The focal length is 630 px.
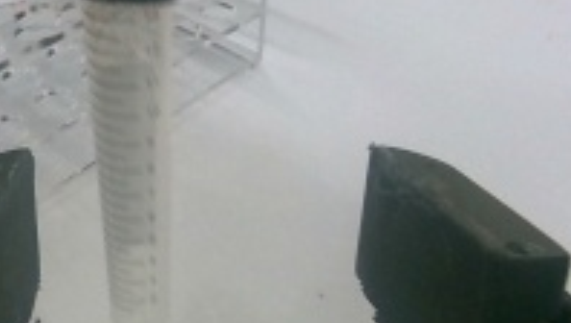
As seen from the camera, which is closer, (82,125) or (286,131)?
(82,125)

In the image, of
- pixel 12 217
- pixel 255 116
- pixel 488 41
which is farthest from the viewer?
pixel 488 41

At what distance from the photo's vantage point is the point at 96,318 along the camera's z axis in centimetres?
20.3

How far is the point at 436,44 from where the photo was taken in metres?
0.348

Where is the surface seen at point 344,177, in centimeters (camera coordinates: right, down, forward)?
(2.3, 0.7, 26.7)

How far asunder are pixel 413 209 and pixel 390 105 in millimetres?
217

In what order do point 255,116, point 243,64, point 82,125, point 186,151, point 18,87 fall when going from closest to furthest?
1. point 18,87
2. point 82,125
3. point 186,151
4. point 255,116
5. point 243,64

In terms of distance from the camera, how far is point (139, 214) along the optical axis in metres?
0.136

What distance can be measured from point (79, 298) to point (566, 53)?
0.270 metres

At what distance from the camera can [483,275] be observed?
8.1 cm

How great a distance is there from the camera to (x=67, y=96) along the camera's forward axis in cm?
23.0

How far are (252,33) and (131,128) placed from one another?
0.219 meters

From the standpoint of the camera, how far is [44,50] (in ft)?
0.695

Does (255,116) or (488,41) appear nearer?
(255,116)

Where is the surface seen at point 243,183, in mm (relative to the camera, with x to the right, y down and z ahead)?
(-18, 9, 259)

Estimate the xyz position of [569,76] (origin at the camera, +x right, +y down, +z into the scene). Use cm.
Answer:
(13.1, -3.9, 33.3)

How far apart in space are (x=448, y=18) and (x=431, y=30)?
0.053 feet

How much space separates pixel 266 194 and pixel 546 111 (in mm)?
138

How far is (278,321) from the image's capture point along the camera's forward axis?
0.211m

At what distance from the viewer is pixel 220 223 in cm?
24.2

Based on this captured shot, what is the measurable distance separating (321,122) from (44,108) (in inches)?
4.91

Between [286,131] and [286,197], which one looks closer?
[286,197]

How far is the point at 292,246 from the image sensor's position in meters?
0.236
